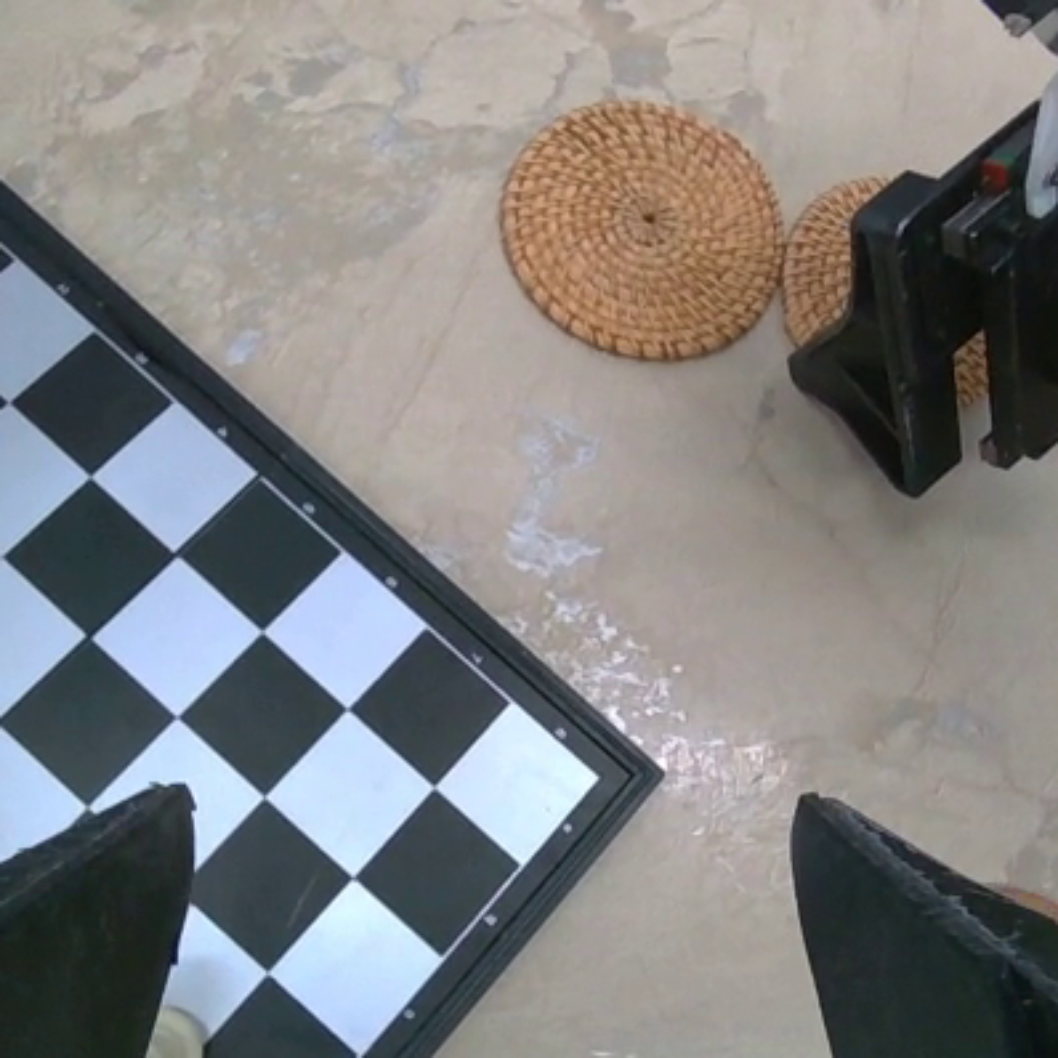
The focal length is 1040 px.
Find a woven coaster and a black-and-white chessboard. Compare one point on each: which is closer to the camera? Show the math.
Woven coaster: at (641, 213), depth ≈ 38.5 cm
Black-and-white chessboard: at (14, 572), depth ≈ 30.9 cm
Compare the depths: 30.9 < 38.5
Closer: black-and-white chessboard
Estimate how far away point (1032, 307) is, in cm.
27.2
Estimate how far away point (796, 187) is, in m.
0.403
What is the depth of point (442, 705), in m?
0.319
